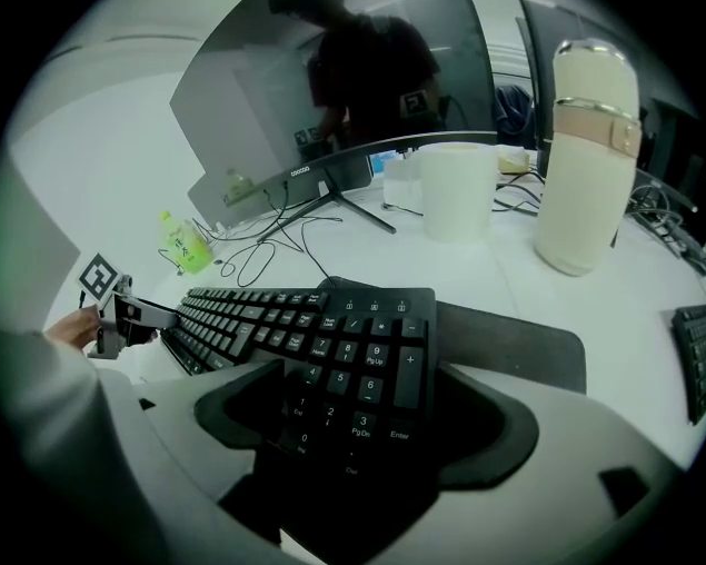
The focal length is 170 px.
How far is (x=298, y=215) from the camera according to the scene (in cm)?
36.3

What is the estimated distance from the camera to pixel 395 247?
0.21 meters

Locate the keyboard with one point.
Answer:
(330, 330)

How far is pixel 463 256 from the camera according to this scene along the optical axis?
165mm

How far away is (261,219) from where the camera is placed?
52.8 centimetres

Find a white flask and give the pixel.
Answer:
[587,154]

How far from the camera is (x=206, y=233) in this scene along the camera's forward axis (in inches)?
26.02

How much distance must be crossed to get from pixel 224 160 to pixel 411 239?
0.43 meters

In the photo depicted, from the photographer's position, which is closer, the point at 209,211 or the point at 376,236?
the point at 376,236

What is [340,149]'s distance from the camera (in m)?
0.21

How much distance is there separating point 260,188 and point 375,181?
11.25 inches

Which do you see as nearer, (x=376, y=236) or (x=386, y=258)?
(x=386, y=258)

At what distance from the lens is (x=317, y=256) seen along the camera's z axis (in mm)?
244

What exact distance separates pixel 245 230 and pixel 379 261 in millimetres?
527

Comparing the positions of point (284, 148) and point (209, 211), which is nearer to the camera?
point (284, 148)

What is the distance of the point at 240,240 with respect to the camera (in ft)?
1.45

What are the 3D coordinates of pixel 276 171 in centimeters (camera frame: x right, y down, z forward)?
(-14.9, -21.4, 27.4)

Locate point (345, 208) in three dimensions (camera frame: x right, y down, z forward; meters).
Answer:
(-0.017, -0.155, 0.335)

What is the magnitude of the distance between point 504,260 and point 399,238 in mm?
129

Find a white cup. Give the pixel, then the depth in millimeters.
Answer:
(455, 187), 132 millimeters
